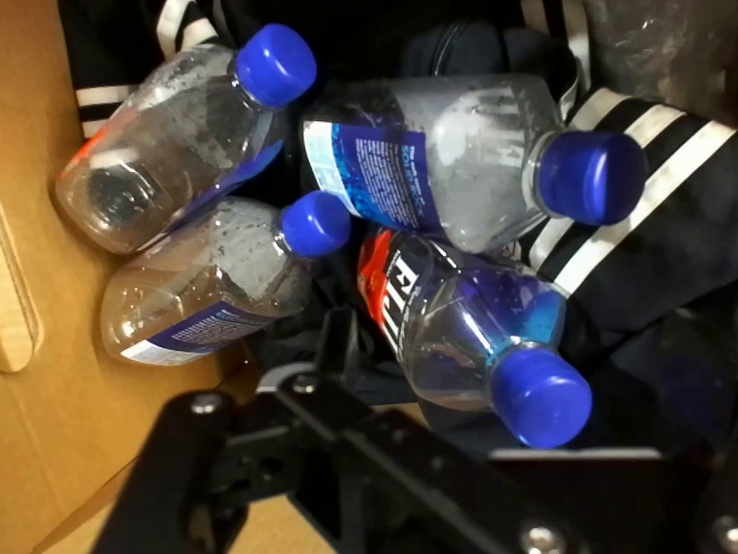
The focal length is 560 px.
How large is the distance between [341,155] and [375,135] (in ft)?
0.113

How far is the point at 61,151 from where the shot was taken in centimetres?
35.7

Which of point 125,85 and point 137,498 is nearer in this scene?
point 137,498

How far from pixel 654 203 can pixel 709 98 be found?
0.256 ft

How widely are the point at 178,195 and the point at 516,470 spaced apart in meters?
0.251

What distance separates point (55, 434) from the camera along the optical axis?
0.346 m

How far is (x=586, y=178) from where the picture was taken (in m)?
0.174

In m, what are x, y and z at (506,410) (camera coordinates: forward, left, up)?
(0.193, -0.048, -0.046)

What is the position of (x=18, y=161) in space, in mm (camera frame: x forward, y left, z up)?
(332, 196, 65)

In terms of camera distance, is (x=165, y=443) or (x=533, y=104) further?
(x=533, y=104)

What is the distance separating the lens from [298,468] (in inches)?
4.63

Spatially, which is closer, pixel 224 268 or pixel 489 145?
pixel 489 145

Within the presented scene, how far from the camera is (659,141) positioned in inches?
8.31

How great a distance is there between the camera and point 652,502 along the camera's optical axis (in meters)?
0.084

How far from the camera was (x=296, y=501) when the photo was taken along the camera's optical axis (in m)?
0.116

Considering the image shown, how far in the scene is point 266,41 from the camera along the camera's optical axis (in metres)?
0.246

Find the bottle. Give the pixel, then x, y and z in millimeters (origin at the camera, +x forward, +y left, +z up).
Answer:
(450, 324), at (223, -33, -19)

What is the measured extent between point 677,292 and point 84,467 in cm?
35.2
